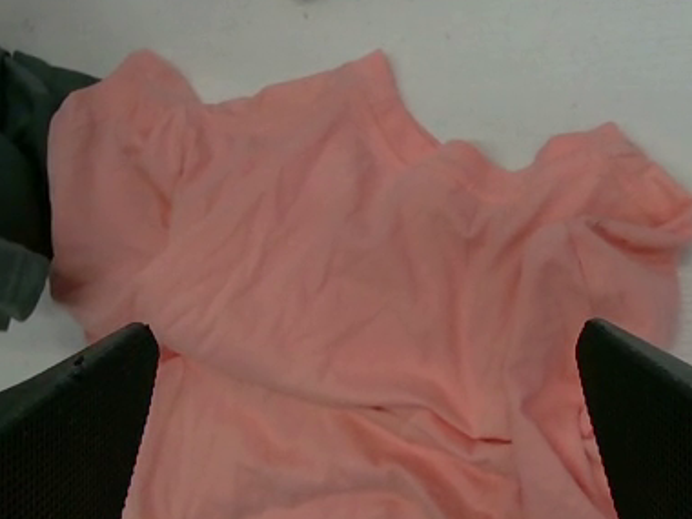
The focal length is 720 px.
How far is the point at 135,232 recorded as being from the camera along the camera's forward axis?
0.46m

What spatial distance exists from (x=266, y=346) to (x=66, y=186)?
0.19 metres

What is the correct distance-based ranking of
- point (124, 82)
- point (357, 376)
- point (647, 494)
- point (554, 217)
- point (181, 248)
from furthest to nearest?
point (124, 82), point (181, 248), point (357, 376), point (554, 217), point (647, 494)

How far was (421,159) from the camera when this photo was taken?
0.41m

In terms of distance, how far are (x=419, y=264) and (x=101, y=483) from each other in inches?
10.86

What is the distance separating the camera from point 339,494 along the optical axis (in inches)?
15.92

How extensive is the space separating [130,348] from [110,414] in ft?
0.05

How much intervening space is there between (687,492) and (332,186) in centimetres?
33.2

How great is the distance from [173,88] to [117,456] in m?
0.42

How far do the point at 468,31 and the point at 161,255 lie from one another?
0.23m

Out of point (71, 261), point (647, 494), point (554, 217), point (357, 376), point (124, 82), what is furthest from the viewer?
point (124, 82)

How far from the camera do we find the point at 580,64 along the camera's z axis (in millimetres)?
400

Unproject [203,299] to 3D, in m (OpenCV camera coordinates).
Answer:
(-0.081, 0.022, 0.412)

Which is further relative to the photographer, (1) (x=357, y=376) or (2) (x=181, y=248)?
(2) (x=181, y=248)

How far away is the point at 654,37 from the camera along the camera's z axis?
38.5 cm

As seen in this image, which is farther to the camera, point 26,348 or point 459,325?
point 26,348

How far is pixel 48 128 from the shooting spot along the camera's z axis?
519 mm

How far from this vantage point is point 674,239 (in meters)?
0.33

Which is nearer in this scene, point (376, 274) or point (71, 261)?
point (376, 274)

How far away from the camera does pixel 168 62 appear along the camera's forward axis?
527 mm

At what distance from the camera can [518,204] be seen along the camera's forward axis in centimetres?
37.2

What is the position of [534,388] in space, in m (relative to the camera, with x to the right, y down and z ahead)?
(0.088, 0.060, 0.332)

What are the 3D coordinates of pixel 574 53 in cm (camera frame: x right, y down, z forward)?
(13.2, -11.9, 40.2)
